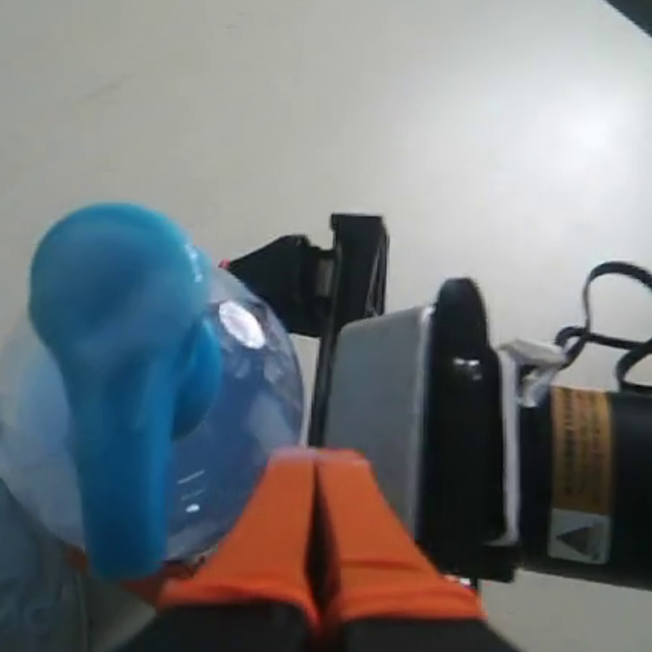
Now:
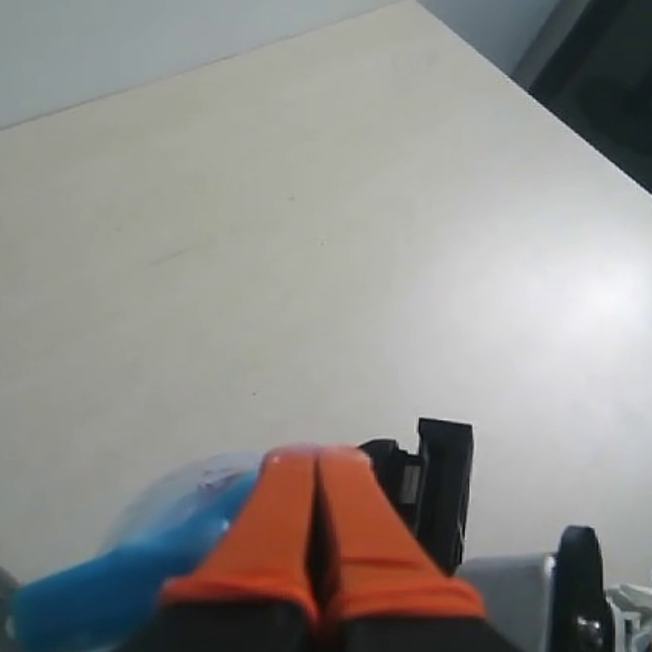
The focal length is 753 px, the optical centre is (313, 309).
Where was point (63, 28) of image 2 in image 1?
out of view
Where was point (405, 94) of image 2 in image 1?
out of view
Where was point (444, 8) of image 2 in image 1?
out of view
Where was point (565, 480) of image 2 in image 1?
[512, 286]
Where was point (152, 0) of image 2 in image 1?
out of view
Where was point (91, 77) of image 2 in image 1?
out of view
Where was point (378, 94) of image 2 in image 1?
out of view
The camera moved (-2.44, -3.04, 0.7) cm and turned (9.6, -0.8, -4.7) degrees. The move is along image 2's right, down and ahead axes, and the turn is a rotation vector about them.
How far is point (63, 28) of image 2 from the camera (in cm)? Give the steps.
Match in image 1: out of view, so can't triangulate
Depth ≈ 50.0 cm
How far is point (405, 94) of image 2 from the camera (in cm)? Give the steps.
Match in image 1: out of view, so can't triangulate
Depth ≈ 65.6 cm
